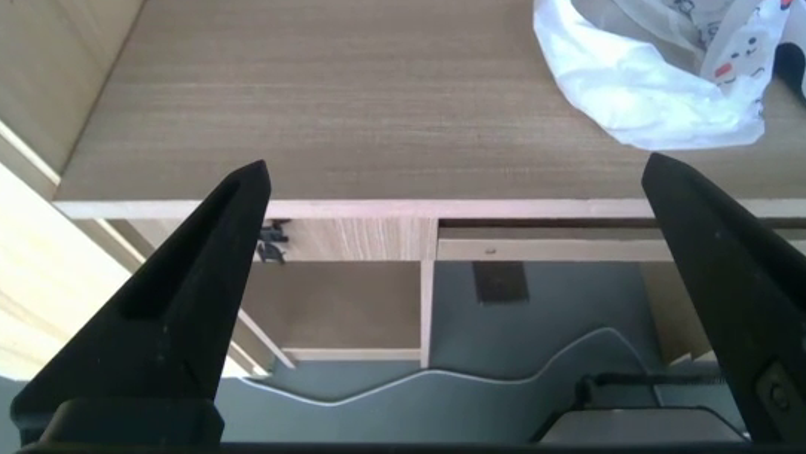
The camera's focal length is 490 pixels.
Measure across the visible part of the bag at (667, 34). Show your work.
Real span ≈ 21.5 cm
Edges: (537, 34), (781, 34)
Span in the image = 781 − 537 = 244 px
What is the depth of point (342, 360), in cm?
102.8
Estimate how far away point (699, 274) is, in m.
0.11
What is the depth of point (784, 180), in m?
0.41
